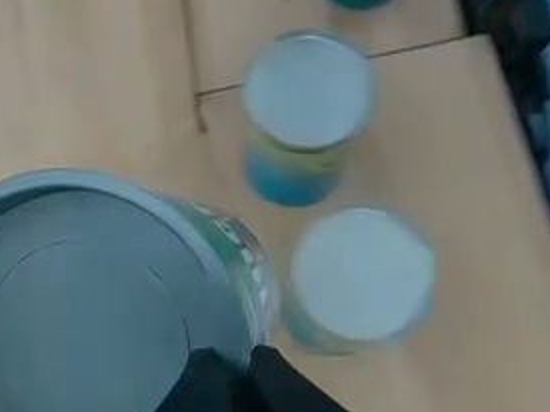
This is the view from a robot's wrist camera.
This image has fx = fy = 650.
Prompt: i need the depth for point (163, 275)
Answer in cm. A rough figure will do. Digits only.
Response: 11

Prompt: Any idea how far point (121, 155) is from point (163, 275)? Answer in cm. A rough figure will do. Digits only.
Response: 38

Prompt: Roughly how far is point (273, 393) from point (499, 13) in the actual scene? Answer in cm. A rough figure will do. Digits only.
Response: 45

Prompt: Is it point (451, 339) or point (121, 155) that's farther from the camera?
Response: point (121, 155)

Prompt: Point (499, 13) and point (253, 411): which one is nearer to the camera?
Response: point (253, 411)

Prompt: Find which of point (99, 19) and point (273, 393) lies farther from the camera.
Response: point (99, 19)

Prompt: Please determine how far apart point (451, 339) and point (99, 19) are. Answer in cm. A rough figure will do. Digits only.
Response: 35

